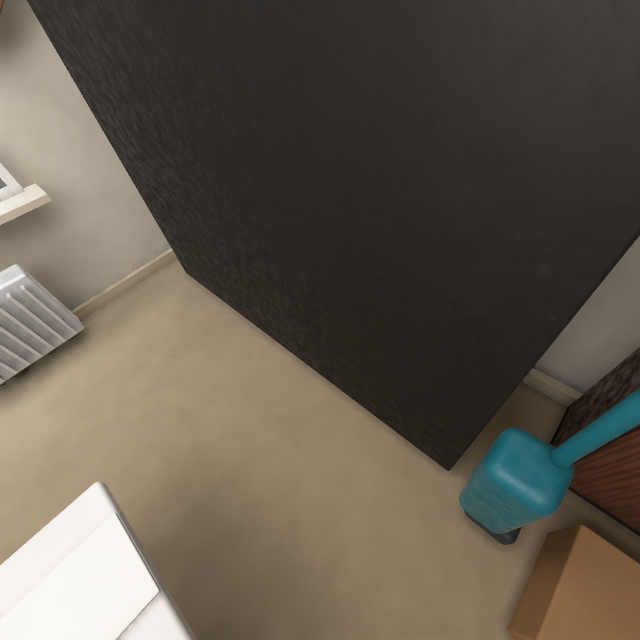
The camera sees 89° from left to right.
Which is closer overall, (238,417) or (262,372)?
(238,417)

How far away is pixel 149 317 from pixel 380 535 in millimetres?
2068

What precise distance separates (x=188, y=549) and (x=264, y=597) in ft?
1.335

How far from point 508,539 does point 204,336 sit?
197.5 cm

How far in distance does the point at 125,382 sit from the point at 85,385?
0.272 meters

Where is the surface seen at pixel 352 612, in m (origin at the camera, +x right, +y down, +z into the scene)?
(0.129, 1.164, 1.291)

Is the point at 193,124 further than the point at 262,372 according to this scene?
No

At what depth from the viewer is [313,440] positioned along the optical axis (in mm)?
1727

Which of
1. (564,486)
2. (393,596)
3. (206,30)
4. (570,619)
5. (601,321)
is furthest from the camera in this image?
(601,321)

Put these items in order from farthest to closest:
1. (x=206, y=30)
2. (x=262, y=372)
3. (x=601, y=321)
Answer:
1. (x=262, y=372)
2. (x=601, y=321)
3. (x=206, y=30)

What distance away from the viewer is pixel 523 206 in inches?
22.19

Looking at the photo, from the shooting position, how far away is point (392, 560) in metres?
1.379

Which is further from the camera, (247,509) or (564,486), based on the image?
(247,509)

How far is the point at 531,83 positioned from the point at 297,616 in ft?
5.847

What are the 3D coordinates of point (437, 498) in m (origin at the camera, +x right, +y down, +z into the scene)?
(0.544, 0.827, 1.502)

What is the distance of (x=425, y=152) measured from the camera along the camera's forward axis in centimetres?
62.2

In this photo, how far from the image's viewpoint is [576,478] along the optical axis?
136.3cm

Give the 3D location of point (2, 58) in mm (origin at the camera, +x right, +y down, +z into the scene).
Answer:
(-1630, -1343, 1666)

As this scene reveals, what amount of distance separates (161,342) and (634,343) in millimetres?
2592

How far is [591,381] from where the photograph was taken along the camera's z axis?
1.641m

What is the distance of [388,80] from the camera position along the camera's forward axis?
58.3 centimetres

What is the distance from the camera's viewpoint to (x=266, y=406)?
1876 millimetres

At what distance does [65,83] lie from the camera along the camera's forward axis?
73.98 inches
